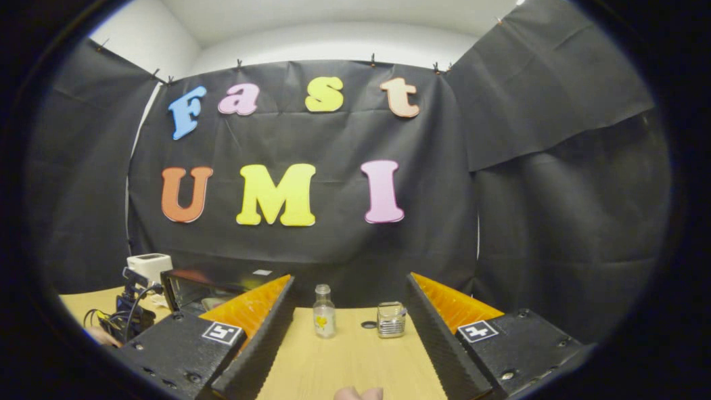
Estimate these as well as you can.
Depth to the spot at pixel (317, 59), please. Roughly is fine. Use a full sentence. Answer: In camera coordinates, the spot at pixel (317, 59) has a depth of 106 centimetres.
Depth reading at the spot at pixel (405, 93)? Roughly is fine. Use a full sentence. Answer: The range from the camera to the spot at pixel (405, 93) is 106 centimetres.
depth check: the spot at pixel (314, 270) vs the spot at pixel (282, 36), which is farther
Use a full sentence. Answer: Out of the spot at pixel (314, 270) and the spot at pixel (282, 36), the one further from the camera is the spot at pixel (282, 36).
Depth to the spot at pixel (214, 267), please. Roughly is fine. Use a full sentence. Answer: The spot at pixel (214, 267) sits 80 centimetres from the camera.
What's the distance from my viewpoint to the spot at pixel (297, 185)? Roughly is fine. Use a full sentence. Answer: From the lens, the spot at pixel (297, 185) is about 93 centimetres away.
what is distance between the spot at pixel (297, 185) and the spot at pixel (314, 270)
Roughly is fine. Use a full sentence. Answer: The spot at pixel (297, 185) and the spot at pixel (314, 270) are 43 centimetres apart.
